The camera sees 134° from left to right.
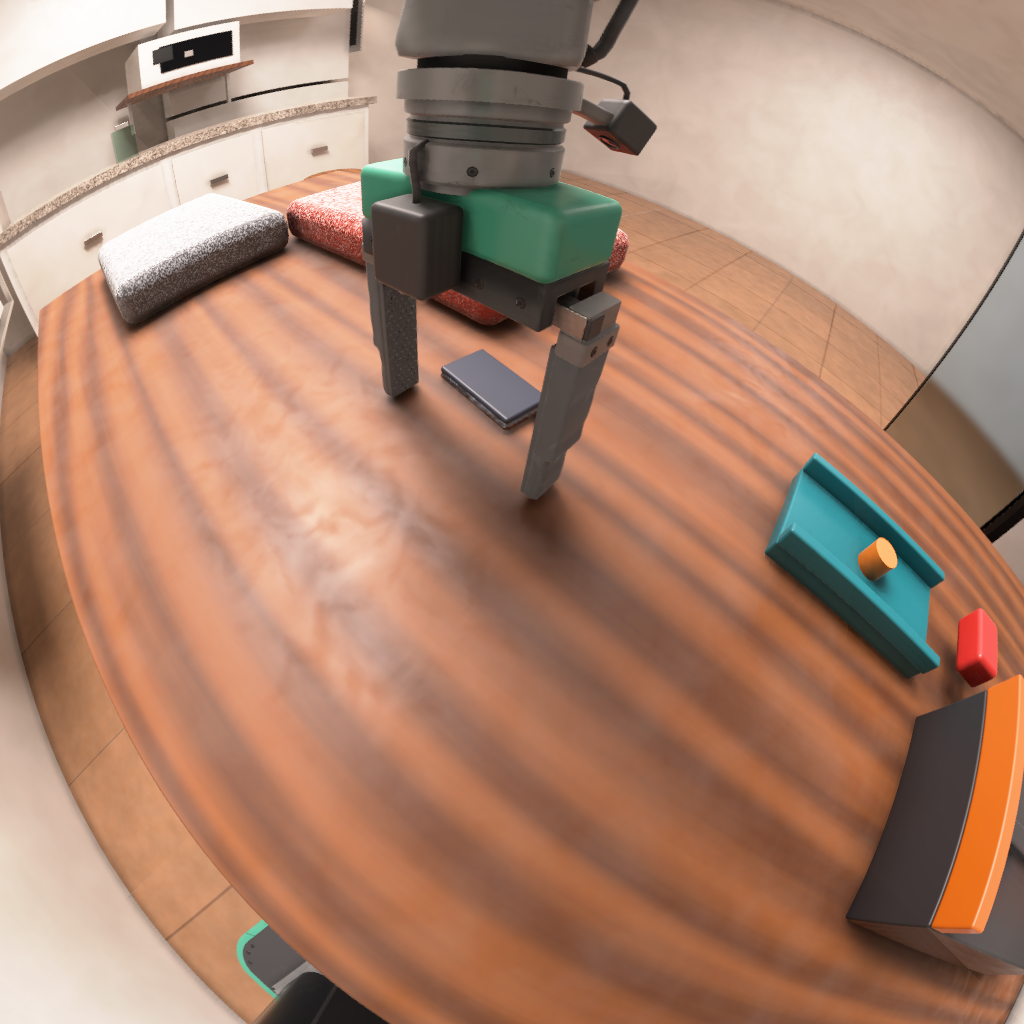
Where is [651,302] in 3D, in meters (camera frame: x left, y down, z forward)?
(-0.150, -0.225, 0.416)

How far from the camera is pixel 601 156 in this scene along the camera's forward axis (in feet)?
11.916

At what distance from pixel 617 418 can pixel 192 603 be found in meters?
0.294

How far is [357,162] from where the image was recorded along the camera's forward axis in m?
2.319

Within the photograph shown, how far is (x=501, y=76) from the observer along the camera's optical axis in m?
0.086

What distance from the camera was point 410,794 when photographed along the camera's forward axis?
0.517ft

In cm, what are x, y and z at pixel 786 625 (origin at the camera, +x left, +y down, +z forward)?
(-16.7, 6.9, 22.4)

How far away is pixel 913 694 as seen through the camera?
20.1 centimetres

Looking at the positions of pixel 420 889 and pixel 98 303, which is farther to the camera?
pixel 98 303

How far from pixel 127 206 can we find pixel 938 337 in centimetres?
625.1

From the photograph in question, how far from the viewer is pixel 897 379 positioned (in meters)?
2.454

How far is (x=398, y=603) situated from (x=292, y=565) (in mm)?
62

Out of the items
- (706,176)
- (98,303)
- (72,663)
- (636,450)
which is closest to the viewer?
(636,450)

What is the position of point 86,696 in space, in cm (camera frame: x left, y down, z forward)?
(121.6, 52.7, 74.1)

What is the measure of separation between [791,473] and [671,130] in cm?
482.9

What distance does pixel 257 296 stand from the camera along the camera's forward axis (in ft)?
1.148

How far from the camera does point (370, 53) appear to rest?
83.61 inches

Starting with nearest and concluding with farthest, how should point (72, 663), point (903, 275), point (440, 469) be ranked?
point (440, 469) → point (72, 663) → point (903, 275)

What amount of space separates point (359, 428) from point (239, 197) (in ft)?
9.781

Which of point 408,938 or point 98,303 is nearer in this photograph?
point 408,938

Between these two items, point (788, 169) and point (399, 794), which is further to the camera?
point (788, 169)

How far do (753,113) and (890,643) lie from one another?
4738mm

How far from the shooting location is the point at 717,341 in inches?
15.47
